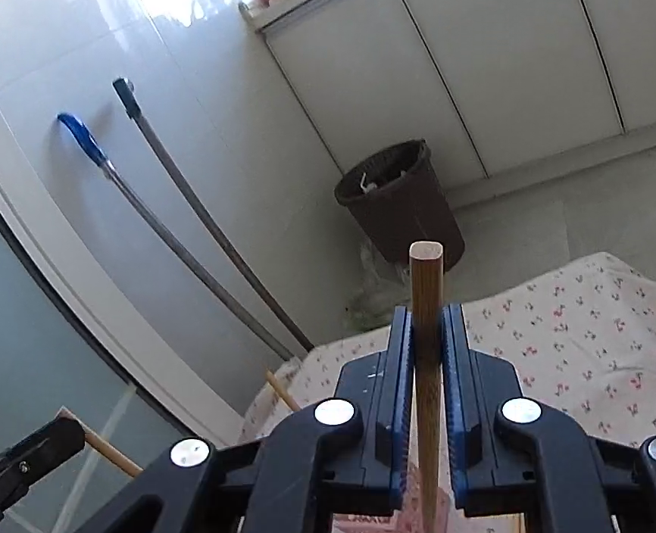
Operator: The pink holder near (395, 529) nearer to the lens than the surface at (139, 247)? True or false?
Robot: True.
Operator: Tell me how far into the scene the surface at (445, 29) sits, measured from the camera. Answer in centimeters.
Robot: 100.7 centimeters, roughly.
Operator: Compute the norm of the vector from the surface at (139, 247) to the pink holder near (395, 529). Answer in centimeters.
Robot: 63.2 centimeters
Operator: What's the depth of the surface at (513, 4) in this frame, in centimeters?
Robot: The depth is 90.6 centimeters.
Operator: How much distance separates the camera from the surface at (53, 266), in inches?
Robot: It's roughly 20.8 inches from the lens.
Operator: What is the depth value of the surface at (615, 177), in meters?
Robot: It's 1.043 meters away.
